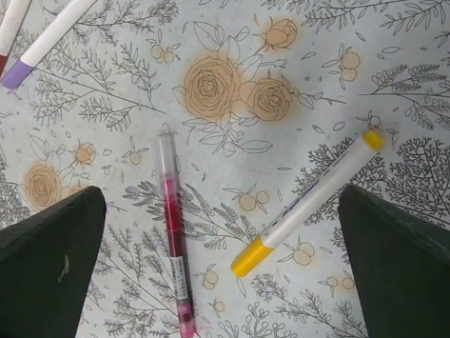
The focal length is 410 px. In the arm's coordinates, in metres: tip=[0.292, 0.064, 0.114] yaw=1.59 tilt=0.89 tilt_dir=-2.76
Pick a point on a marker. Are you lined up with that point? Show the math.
Marker: at (366, 146)
Spot straight below the gripper: (297, 163)
Offset right in the picture ≈ 0.041 m
Offset up in the picture ≈ 0.011 m
Picture right, in the arm's axes = (cos(yaw), sin(yaw)) = (cos(1.59), sin(1.59)) = (-0.019, 1.000)
Picture up, in the arm's axes = (-sin(yaw), cos(yaw)) = (-1.000, -0.019)
Move = offset right · picture right + offset up · picture up = 0.041 · (-0.019, 1.000) + 0.011 · (-1.000, -0.019) = (-0.012, 0.041) m
Goal = tip + move = (0.292, 0.064) + (-0.012, 0.041) = (0.280, 0.105) m
Distance to move = √((-0.012)² + 0.041²) = 0.043 m
Lined up (within 0.02 m)? 0.043 ≥ 0.02, so no
